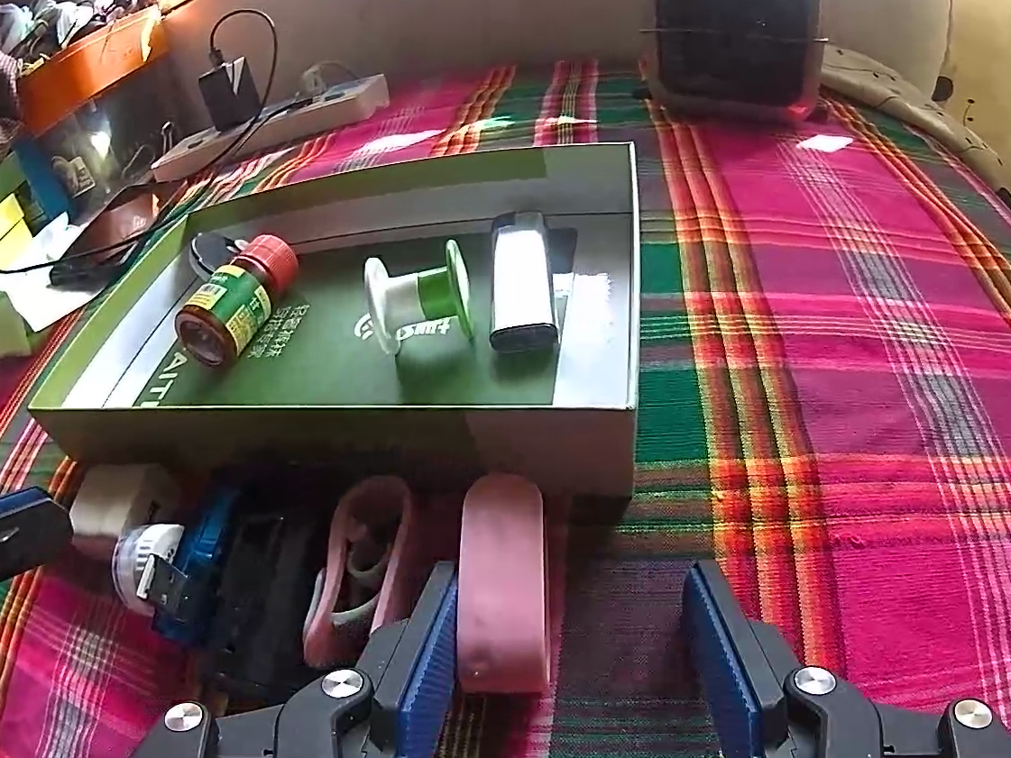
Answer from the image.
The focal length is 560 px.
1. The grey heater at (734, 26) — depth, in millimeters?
It's roughly 262mm from the lens.
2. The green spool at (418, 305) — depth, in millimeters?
It's roughly 159mm from the lens.
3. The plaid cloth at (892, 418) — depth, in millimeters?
It's roughly 153mm from the lens.
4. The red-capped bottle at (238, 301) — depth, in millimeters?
It's roughly 183mm from the lens.
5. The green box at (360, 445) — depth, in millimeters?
It's roughly 134mm from the lens.
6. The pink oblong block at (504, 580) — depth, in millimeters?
It's roughly 111mm from the lens.
